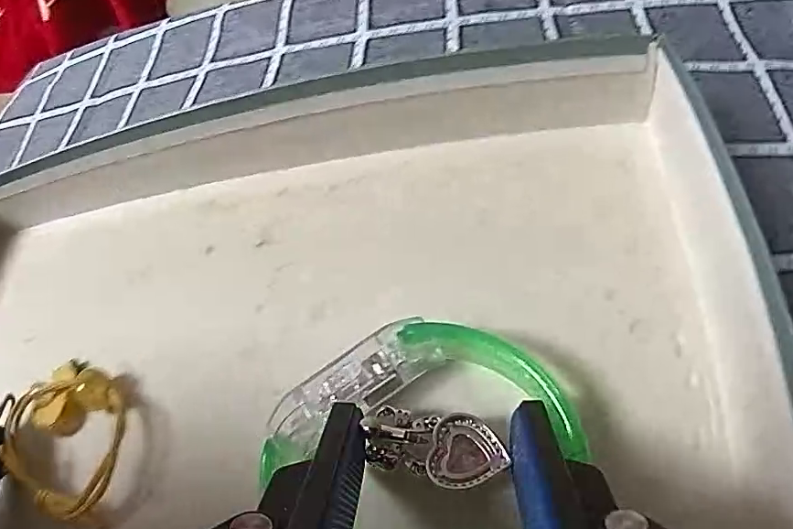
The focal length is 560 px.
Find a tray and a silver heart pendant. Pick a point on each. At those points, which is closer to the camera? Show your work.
Tray: pixel (552, 198), depth ≈ 16.0 cm
Silver heart pendant: pixel (466, 454), depth ≈ 12.4 cm
Compare the depths: 12.4 < 16.0
Answer: silver heart pendant
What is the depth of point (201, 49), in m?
0.24
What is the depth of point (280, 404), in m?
0.14
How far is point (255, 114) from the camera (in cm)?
16.4
